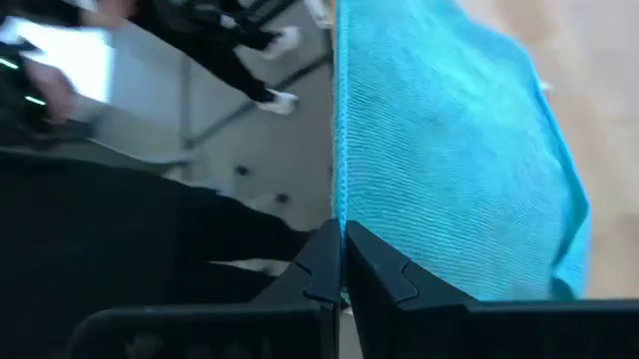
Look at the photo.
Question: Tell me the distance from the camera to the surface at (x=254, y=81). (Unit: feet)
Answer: The camera is 5.6 ft from the surface at (x=254, y=81).

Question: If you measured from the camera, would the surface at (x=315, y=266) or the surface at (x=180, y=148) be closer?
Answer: It's the surface at (x=315, y=266).

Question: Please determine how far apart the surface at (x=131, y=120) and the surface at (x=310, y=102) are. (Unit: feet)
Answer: I get 7.0 ft.

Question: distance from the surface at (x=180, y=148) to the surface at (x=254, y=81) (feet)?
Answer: I get 3.3 ft.

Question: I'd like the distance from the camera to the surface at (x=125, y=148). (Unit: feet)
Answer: The surface at (x=125, y=148) sits about 9.7 ft away.

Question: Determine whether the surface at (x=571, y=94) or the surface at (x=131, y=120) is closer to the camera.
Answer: Pretty sure it's the surface at (x=571, y=94).

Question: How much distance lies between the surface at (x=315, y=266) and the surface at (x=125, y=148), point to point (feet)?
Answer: approx 11.1 ft

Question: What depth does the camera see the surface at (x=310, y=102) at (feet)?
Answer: Looks like 5.7 ft.

